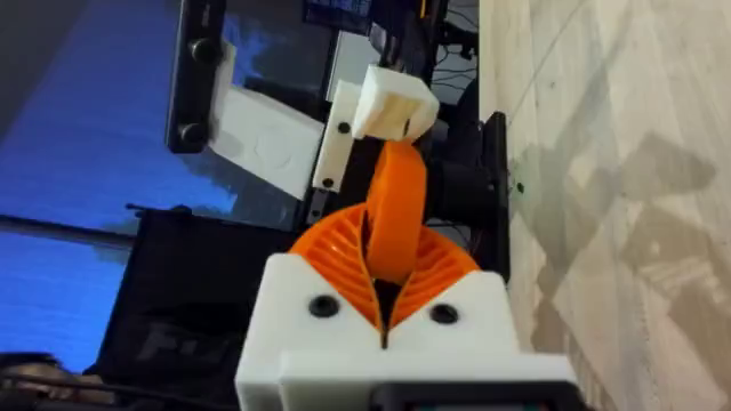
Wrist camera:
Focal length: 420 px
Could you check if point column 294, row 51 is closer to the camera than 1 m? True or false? False.
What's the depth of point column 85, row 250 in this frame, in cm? 222.2 cm.
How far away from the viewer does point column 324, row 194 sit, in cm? 28.8 cm.
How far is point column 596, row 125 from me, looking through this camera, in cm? 31.0 cm.
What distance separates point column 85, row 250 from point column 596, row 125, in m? 2.571 m.
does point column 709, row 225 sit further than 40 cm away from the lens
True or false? False.
